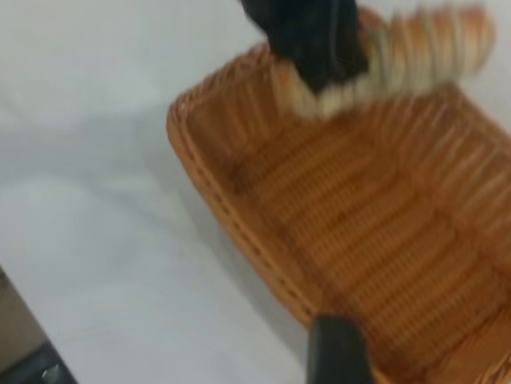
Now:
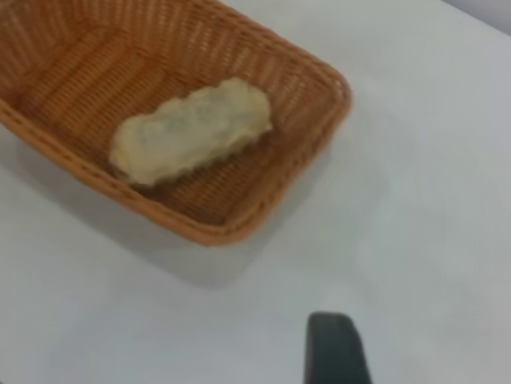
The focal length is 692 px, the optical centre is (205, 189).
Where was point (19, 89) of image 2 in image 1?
[237, 159]
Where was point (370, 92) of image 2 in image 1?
out of view
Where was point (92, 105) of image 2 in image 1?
[308, 193]
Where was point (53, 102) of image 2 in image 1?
[267, 180]
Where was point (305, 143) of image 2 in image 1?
out of view
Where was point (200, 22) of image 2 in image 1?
[455, 131]
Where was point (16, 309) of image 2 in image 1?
out of view
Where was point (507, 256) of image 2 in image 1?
out of view
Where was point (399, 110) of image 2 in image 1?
out of view
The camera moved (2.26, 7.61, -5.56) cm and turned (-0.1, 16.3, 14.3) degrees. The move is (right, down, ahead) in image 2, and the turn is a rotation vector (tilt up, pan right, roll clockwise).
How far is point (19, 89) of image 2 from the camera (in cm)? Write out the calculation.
Match in image 1: (237, 159)
Lens distortion: small
Without the rotation = (237, 159) rotated by (0.1, -16.3, -14.3) degrees = (30, 175)
Disparity in y = 175 - 89 = 86 px
Pixels from centre = 175 - 189 = -14 px
Depth = (focal length × move down - pixels from centre × move ahead) / disparity = (692 × 7.61 - (-14) × (-5.56)) / 86 = (5266.12 - 77.84) / 86 = 5188.28 / 86 = 60.3 cm
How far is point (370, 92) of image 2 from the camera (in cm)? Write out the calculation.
Match in image 1: out of view, so can't triangulate
Depth by eye ≈ 66.3 cm
